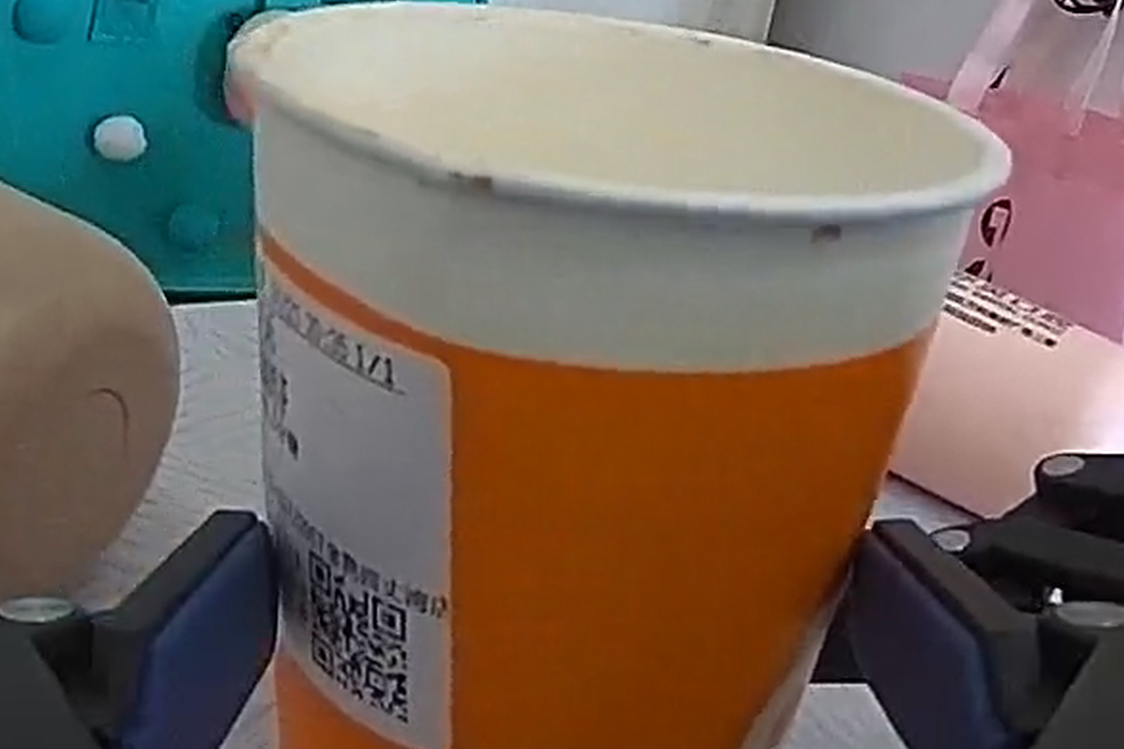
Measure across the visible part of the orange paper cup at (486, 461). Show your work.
True size ≈ 6.1 cm
Edge pixels: (264, 477), (894, 433)
Size in pixels = sqrt((894 - 264)^2 + (477 - 433)^2) = 632 px
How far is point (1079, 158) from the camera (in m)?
0.87
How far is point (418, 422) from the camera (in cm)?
12.1
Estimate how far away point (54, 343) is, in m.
0.23
